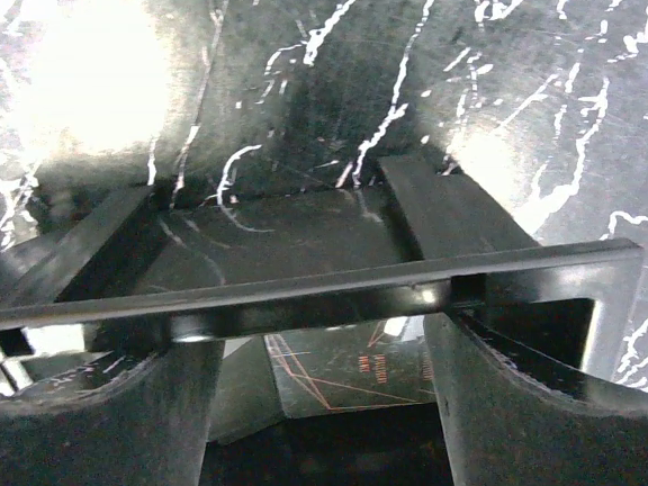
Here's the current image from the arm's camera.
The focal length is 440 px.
**Question:** What's the camera's distance to point column 167, row 191 (centimetres)?
**Answer:** 15.5

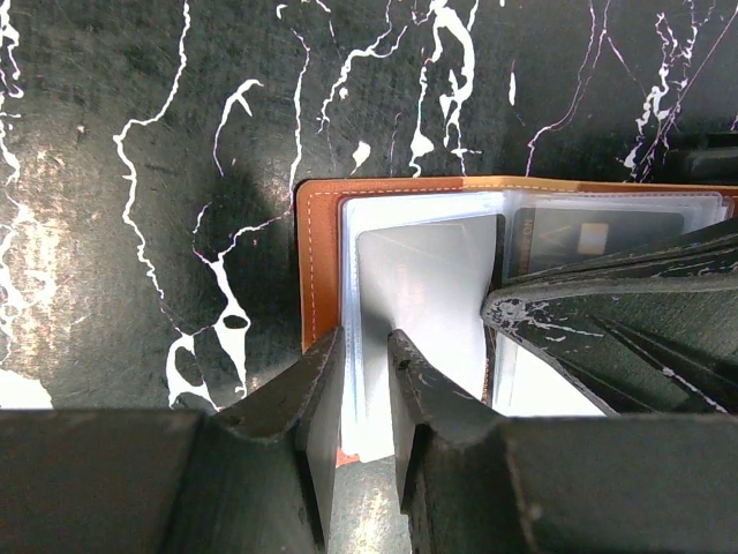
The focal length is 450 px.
**Question:** What's the camera's distance to point column 338, row 491 (centimetres)?
**Answer:** 17.4

